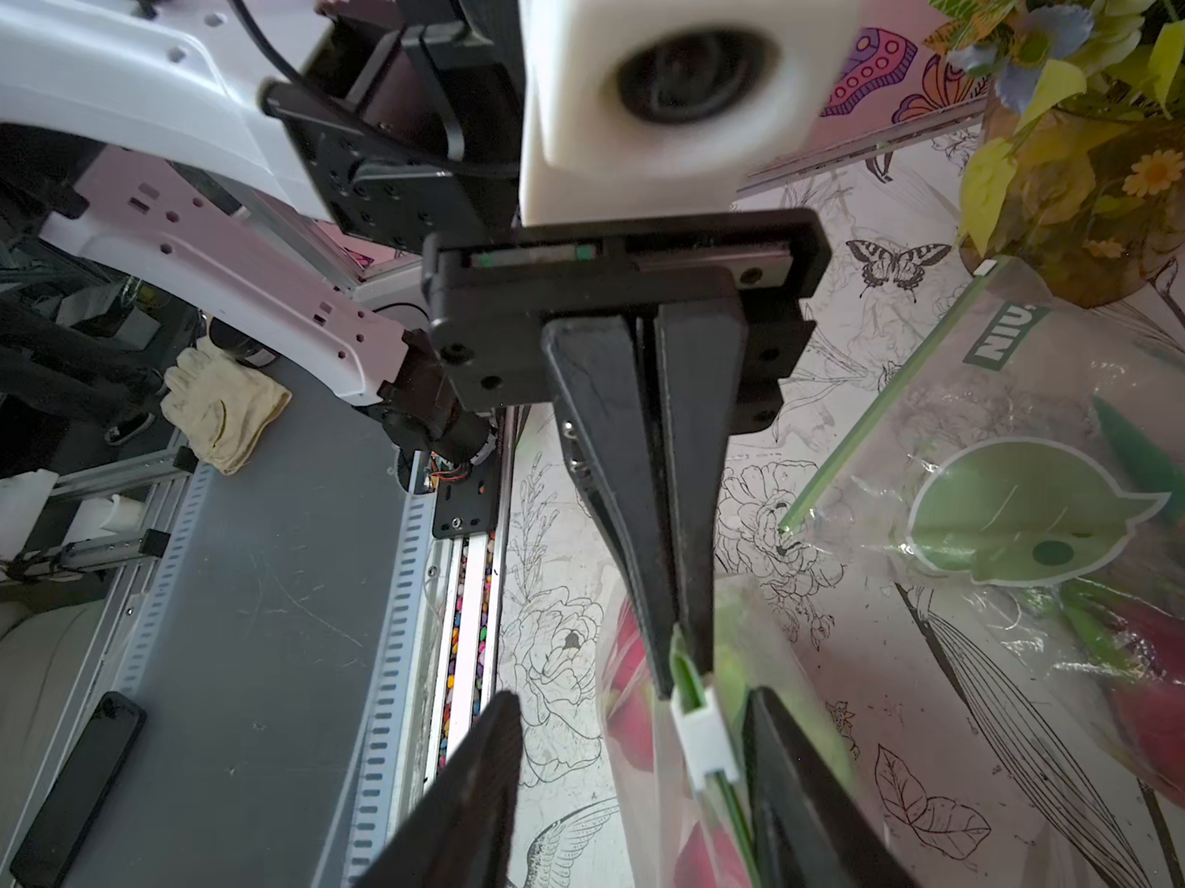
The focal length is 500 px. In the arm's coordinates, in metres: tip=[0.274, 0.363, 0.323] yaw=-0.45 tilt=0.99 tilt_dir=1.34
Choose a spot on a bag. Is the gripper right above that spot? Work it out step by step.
Bag: at (1065, 476)
Going straight down, the gripper lands at: (768, 723)
Offset right in the image ~ 0.189 m
Offset up in the image ~ 0.120 m
Image right, in the arm's axes = (cos(yaw), sin(yaw)) = (cos(-0.45), sin(-0.45)) = (0.900, -0.435)
Image up, in the arm's axes = (-sin(yaw), cos(yaw)) = (0.435, 0.900)
Move = offset right * image right + offset up * image up = 0.189 * (0.900, -0.435) + 0.120 * (0.435, 0.900) = (0.222, 0.026) m
Goal = tip + move = (0.274, 0.363) + (0.222, 0.026) = (0.496, 0.389) m
Length of the move = sqrt(0.222**2 + 0.026**2) = 0.224 m
Lined up (within 0.02 m)? 0.224 >= 0.02, so no
